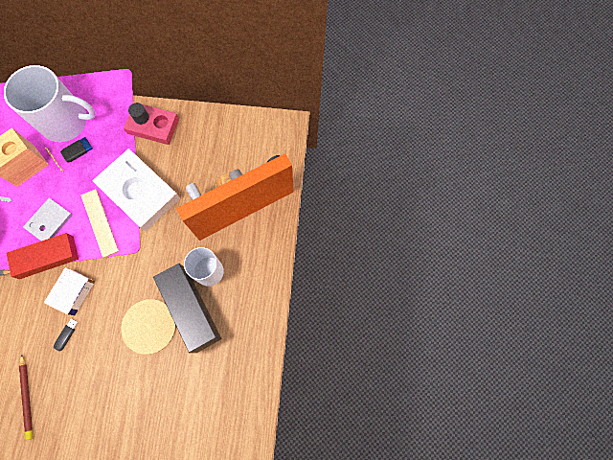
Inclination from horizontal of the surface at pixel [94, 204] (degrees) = 1
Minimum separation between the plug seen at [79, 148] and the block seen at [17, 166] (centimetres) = 2.9
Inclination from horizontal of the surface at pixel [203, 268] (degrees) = 0
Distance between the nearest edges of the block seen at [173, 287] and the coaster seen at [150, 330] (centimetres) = 0.6
